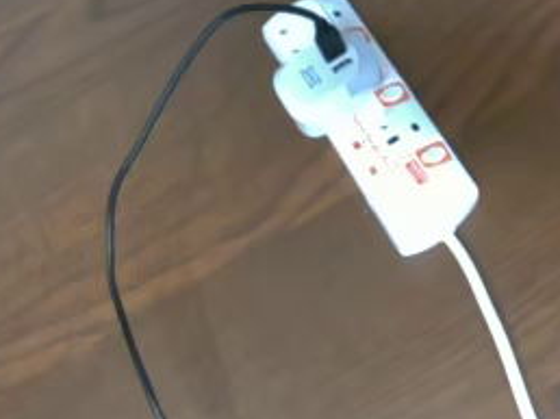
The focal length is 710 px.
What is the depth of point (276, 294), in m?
0.494
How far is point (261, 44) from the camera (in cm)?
54.6
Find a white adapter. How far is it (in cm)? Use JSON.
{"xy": [350, 103], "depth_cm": 47.5}
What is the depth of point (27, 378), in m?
0.520
